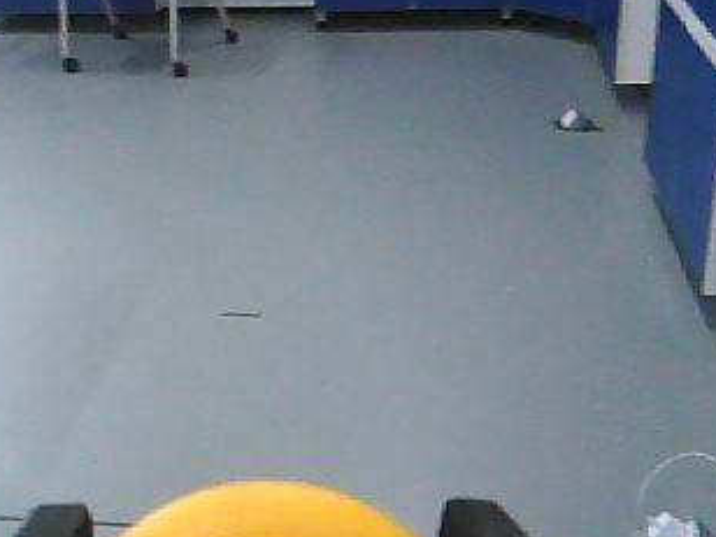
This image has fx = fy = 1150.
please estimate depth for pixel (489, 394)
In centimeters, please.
Estimated at 216.3 cm.

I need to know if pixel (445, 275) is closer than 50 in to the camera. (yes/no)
No

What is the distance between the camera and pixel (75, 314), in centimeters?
Its depth is about 246.1 cm.

